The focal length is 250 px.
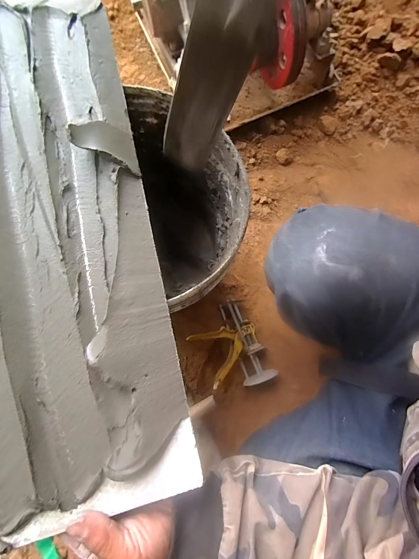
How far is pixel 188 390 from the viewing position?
1.877 feet

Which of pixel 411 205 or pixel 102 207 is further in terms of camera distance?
pixel 411 205

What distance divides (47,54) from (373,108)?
0.846 meters

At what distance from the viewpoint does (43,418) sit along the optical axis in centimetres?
23.2

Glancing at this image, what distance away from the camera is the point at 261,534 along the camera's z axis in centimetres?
24.7

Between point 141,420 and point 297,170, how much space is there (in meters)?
0.743

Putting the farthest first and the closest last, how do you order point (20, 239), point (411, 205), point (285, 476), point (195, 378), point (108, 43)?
1. point (411, 205)
2. point (195, 378)
3. point (108, 43)
4. point (285, 476)
5. point (20, 239)

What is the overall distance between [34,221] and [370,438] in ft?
1.558

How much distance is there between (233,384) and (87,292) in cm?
45.7

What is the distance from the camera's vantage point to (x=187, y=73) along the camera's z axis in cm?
21.8

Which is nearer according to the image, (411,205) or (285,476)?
(285,476)

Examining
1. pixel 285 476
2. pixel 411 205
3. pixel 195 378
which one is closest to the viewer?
pixel 285 476

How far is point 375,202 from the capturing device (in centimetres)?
72.4

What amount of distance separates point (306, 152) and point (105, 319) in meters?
0.760

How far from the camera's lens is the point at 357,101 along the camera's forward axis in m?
0.756

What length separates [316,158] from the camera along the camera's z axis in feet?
2.441

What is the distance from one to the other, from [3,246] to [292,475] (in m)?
0.402

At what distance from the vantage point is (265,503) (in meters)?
0.264

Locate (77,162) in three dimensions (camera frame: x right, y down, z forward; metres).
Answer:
(-0.149, -0.132, 0.288)

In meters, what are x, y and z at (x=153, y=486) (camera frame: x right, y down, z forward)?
(-0.050, 0.186, 0.230)

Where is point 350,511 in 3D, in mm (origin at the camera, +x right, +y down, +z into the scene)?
(141, 232, 253)

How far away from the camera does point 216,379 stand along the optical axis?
52.9cm

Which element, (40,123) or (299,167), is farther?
(299,167)
